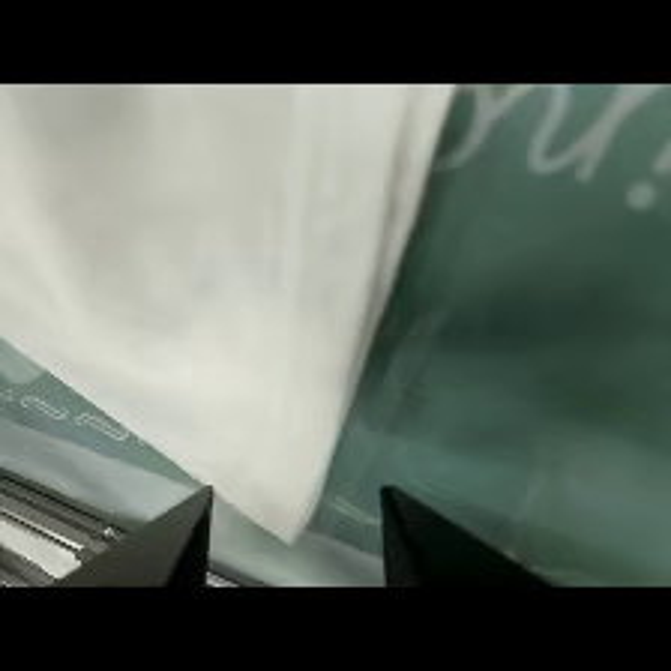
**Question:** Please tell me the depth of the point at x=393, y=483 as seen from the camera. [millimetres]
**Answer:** 207 millimetres.

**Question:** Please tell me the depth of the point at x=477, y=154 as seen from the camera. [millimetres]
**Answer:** 121 millimetres.

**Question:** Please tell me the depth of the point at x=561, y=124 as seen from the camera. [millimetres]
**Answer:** 110 millimetres.

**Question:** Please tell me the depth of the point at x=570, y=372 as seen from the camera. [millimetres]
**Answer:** 142 millimetres.

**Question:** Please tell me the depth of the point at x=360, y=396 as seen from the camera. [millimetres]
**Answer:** 186 millimetres.

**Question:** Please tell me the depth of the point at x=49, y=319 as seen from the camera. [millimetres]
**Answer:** 248 millimetres.

